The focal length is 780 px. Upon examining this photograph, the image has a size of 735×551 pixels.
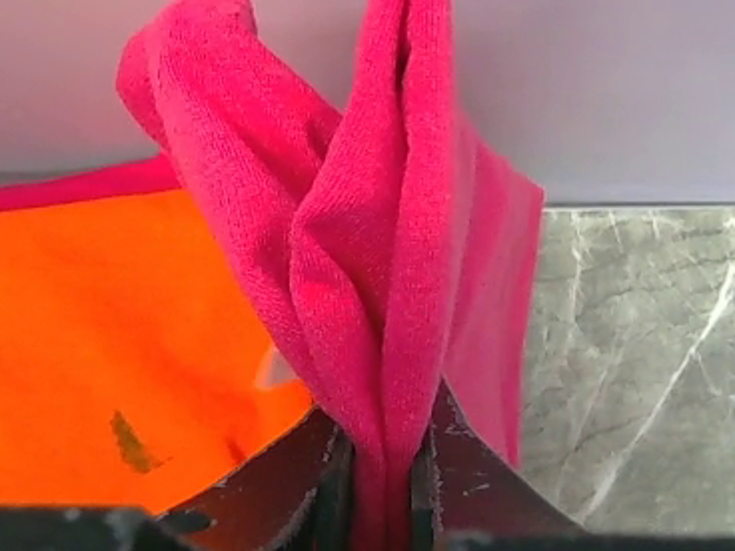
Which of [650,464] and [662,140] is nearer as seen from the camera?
[662,140]

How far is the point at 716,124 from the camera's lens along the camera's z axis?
0.272m

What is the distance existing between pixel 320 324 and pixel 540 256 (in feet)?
0.783

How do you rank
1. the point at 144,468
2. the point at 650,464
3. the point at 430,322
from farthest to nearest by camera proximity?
1. the point at 650,464
2. the point at 144,468
3. the point at 430,322

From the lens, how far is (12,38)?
0.740 feet

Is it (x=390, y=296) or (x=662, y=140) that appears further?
(x=662, y=140)

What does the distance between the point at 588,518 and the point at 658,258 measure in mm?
115

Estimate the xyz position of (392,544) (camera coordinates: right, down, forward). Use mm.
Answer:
(3, 35, 101)

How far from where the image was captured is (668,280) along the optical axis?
330 mm

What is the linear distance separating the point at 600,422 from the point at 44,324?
0.213 metres

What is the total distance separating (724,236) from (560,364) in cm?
9.4

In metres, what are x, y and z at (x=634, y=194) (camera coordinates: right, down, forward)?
(0.117, -0.035, 0.336)

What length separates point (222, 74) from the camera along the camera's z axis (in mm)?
129

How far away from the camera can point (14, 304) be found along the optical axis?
240mm

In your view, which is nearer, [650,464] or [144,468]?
[144,468]

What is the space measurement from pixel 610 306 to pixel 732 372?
59mm

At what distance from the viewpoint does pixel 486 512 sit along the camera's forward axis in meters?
0.079

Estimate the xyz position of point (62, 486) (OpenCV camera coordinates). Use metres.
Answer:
(-0.088, 0.061, 0.232)

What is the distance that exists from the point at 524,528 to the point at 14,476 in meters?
0.199

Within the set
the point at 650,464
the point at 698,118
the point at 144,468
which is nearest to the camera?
the point at 144,468

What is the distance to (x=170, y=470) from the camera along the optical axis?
0.764 feet

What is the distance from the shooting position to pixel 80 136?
0.935 ft

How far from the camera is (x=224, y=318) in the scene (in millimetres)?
242
